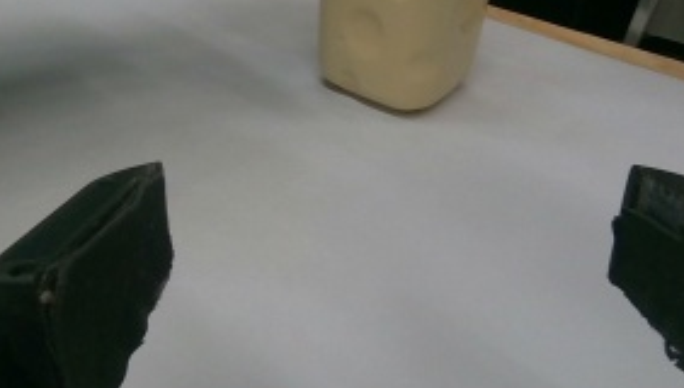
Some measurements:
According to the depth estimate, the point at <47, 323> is 61 millimetres from the camera.
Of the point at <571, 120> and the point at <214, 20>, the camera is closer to the point at <571, 120>.
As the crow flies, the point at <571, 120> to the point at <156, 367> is 275 millimetres.
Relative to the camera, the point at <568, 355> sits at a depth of 194 millimetres.
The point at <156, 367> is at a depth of 178 millimetres.
